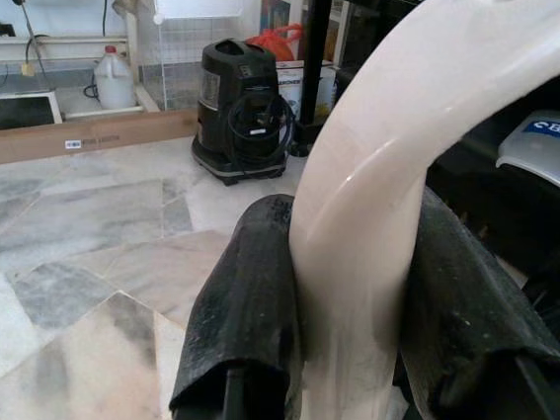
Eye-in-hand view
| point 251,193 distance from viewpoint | 53.9 in |
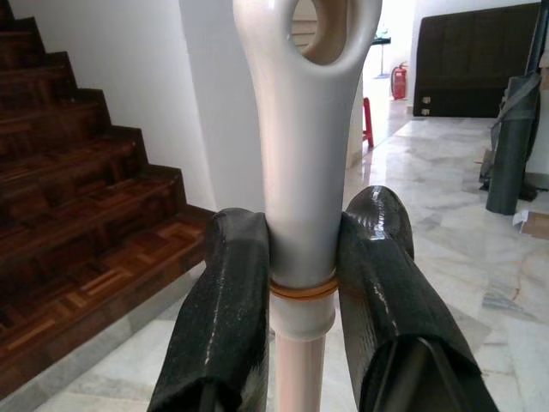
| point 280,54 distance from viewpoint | 2.6 in |
